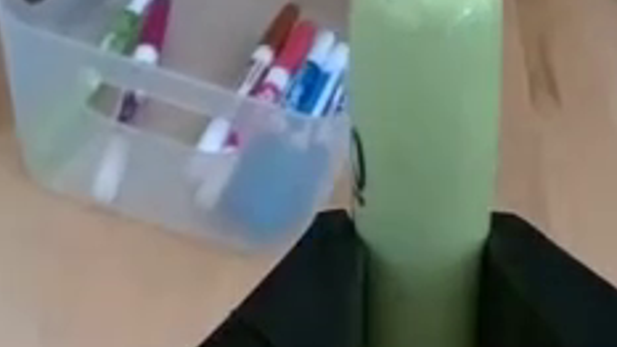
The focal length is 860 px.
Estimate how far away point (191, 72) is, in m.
0.411
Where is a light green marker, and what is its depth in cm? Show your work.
Position in the image: (419, 22)
Edge pixels: (353, 127), (499, 127)
Size in pixels = 499 - 353 = 146 px
Physical size ≈ 1.6 cm
Depth = focal length × physical size / size in pixels = 860 × 1.6 / 146 = 9.4 cm
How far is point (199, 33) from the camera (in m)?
0.437
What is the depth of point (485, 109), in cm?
9.3
